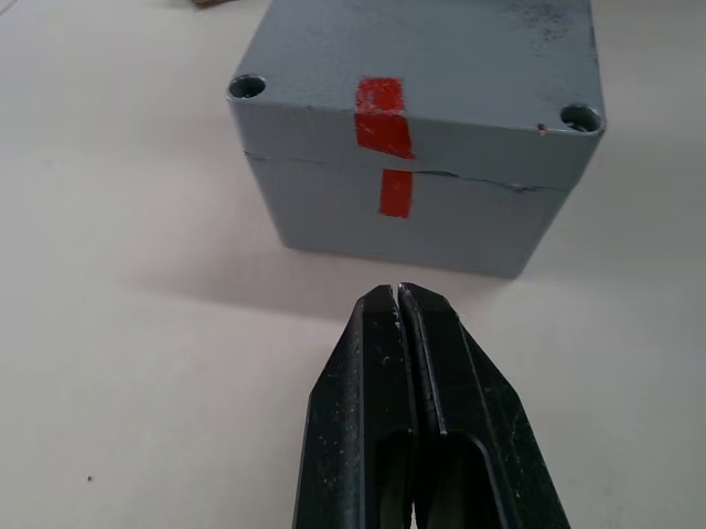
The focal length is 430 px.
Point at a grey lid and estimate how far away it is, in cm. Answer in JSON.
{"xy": [442, 67], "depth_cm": 9.3}
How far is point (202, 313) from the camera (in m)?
0.128
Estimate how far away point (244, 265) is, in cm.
13.6
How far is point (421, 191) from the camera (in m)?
0.104
